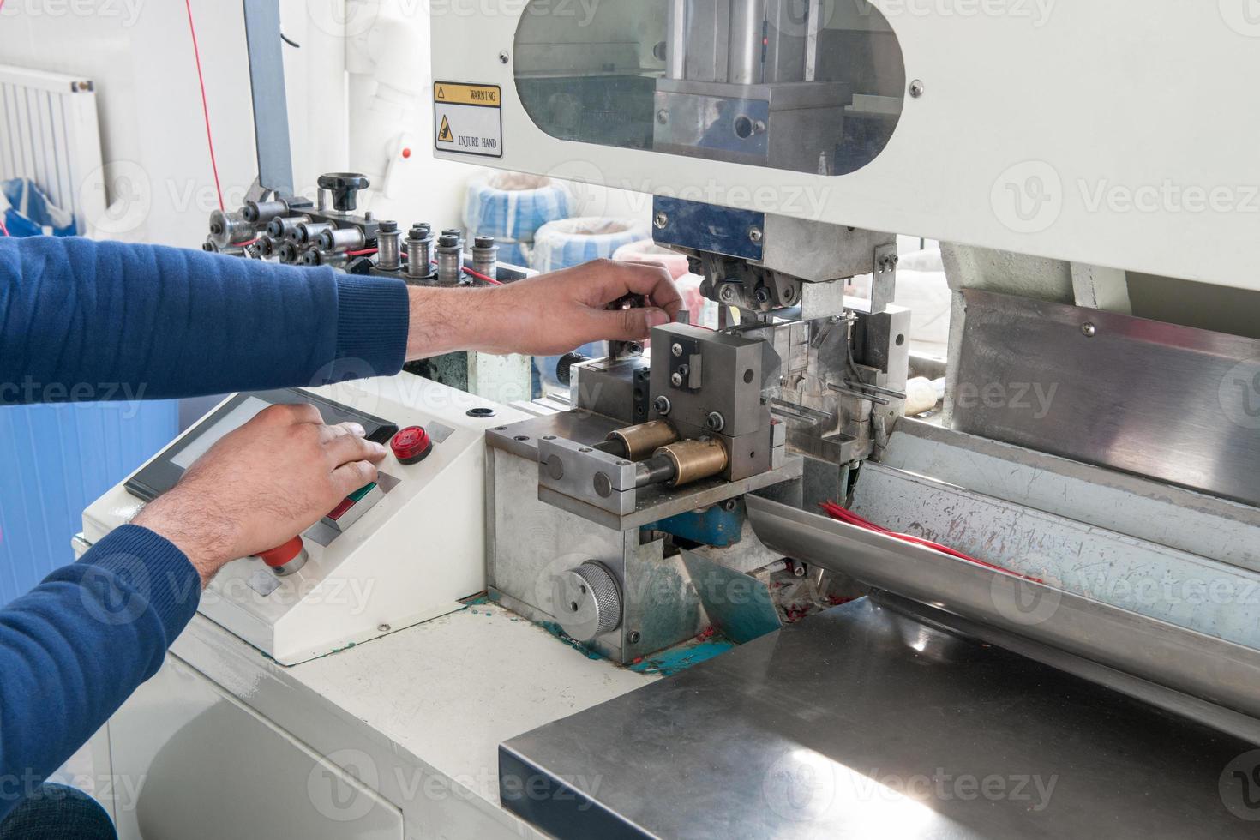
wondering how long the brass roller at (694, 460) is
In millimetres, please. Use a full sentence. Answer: At full length, the brass roller at (694, 460) measures close to 47 mm.
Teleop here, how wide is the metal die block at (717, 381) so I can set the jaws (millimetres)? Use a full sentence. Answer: Width-wise, the metal die block at (717, 381) comes in at 78 mm.
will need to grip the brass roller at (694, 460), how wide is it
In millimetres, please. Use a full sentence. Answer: The breadth of the brass roller at (694, 460) is about 27 mm.
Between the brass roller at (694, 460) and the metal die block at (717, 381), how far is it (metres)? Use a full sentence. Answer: Taking depth into account, the metal die block at (717, 381) and the brass roller at (694, 460) are 0.058 m apart.
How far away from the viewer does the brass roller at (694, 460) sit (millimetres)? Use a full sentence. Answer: The brass roller at (694, 460) is at a depth of 1188 mm.
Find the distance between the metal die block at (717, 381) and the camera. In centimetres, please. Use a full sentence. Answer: Measured from the camera, the metal die block at (717, 381) is 120.3 cm away.
